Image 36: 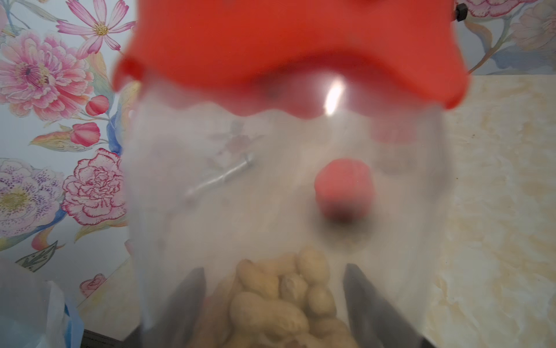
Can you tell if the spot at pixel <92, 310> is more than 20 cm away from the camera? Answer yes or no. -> Yes.
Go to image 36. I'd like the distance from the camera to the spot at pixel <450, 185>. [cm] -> About 30.9 cm.
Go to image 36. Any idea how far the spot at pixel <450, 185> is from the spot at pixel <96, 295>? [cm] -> About 70.4 cm.
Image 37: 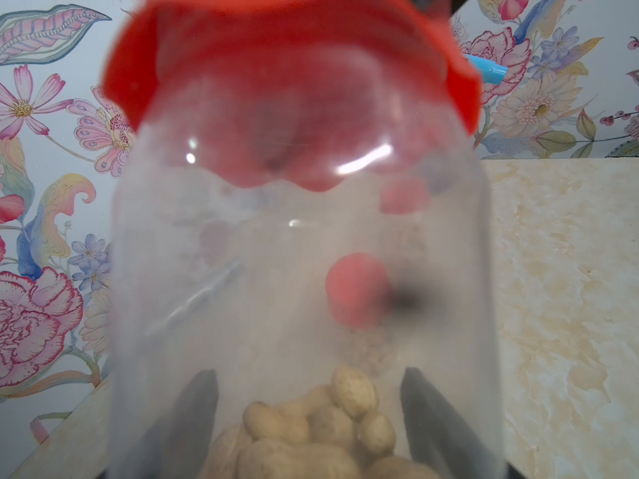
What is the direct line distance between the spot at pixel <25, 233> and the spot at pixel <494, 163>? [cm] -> About 81.1 cm.
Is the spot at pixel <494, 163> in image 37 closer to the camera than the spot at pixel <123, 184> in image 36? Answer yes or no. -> No.
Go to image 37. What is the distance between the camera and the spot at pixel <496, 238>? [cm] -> About 43.6 cm.
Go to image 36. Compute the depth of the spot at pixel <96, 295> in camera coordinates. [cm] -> About 41.4 cm.
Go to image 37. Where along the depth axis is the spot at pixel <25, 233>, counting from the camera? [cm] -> About 34.0 cm.
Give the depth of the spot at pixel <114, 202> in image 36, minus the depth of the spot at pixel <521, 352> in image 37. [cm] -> 10.0 cm.
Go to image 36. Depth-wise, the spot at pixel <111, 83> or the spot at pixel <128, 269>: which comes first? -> The spot at pixel <111, 83>.
